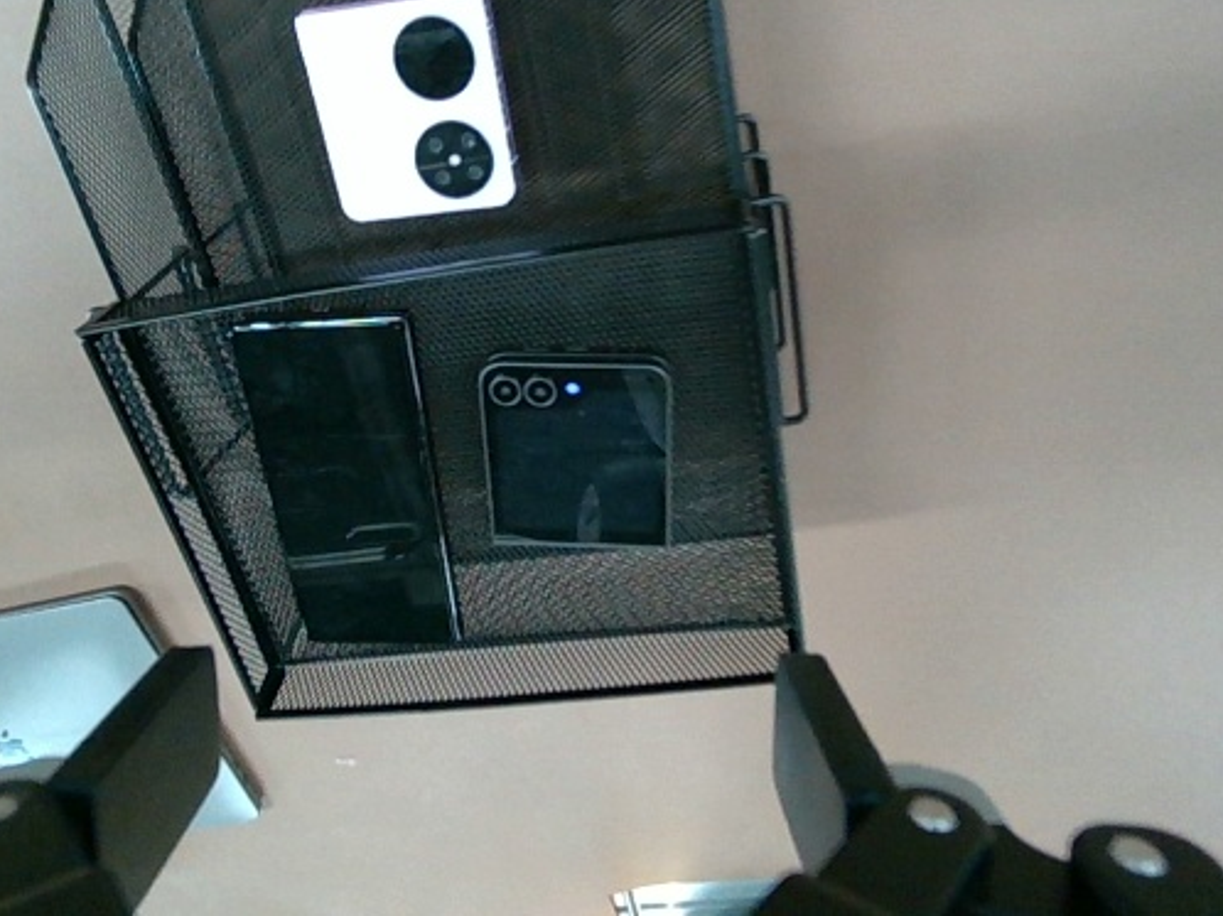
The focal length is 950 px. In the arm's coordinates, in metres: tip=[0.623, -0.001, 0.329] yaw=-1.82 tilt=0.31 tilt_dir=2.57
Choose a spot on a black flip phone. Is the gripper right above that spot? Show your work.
Black flip phone: at (330, 386)
Going straight down, the gripper lands at: (606, 187)
Gap right in the picture ~ -0.101 m
Gap up in the picture ~ -0.048 m
Picture right, in the arm's axes = (cos(yaw), sin(yaw)) = (cos(-1.82), sin(-1.82)) = (-0.247, -0.969)
Picture up, in the arm's axes = (-sin(yaw), cos(yaw)) = (0.969, -0.247)
Move = gap right * picture right + gap up * picture up = -0.101 * (-0.247, -0.969) + (-0.048) * (0.969, -0.247) = (-0.022, 0.110) m
Goal = tip + move = (0.623, -0.001) + (-0.022, 0.110) = (0.601, 0.109) m
Length of the move = sqrt((-0.022)**2 + 0.110**2) = 0.112 m
Lined up (within 0.02 m)? 0.112 >= 0.02, so no
